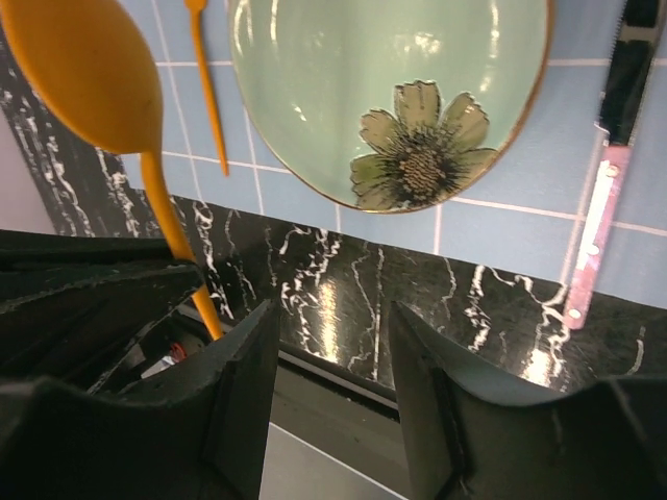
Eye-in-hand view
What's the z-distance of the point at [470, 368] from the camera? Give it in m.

0.09

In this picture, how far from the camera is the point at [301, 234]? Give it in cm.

36

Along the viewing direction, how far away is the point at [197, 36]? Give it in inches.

12

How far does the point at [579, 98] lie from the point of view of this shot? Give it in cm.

21

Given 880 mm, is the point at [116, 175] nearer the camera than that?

yes

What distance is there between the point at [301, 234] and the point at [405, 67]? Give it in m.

0.17

